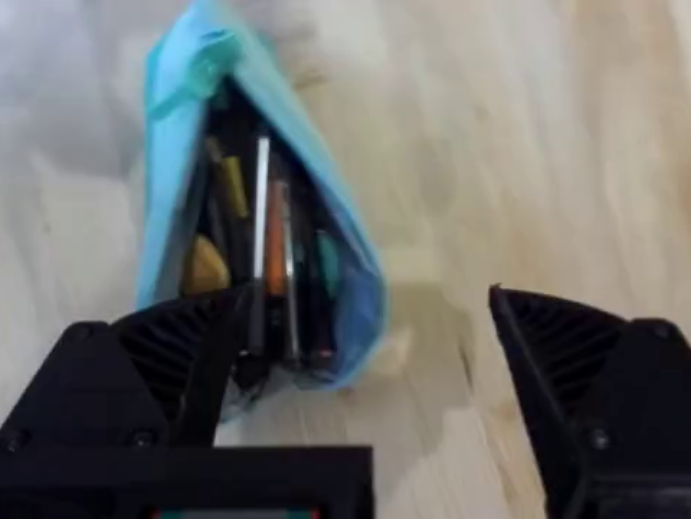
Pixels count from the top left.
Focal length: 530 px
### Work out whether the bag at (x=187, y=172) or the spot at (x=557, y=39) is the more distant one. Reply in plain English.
Of the bag at (x=187, y=172) and the spot at (x=557, y=39), the more distant from the viewpoint is the spot at (x=557, y=39).

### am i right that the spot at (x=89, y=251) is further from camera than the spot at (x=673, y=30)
no

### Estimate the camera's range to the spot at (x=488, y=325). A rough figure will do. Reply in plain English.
The distance between the lens and the spot at (x=488, y=325) is 36 cm.

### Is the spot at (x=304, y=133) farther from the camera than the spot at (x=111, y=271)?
no

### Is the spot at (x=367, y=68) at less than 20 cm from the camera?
no

